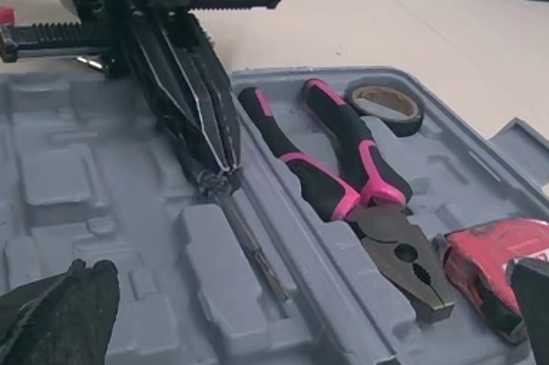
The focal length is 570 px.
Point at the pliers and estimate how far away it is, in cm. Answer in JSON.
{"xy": [369, 199], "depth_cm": 23.4}
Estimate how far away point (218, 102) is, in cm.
22.3
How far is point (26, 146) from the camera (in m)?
0.23
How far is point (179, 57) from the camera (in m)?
0.22
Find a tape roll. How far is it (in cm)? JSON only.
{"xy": [387, 103], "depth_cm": 30.9}
